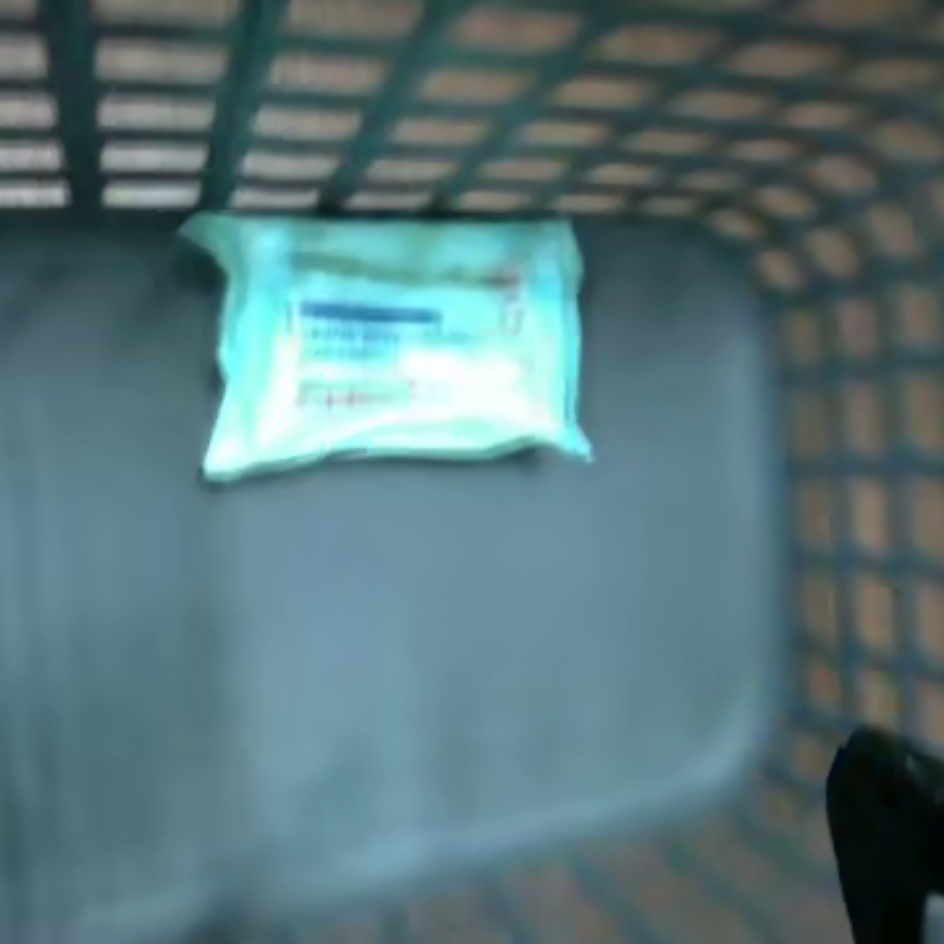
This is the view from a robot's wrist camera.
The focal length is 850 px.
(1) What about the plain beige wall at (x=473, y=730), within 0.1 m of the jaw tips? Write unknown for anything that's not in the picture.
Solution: unknown
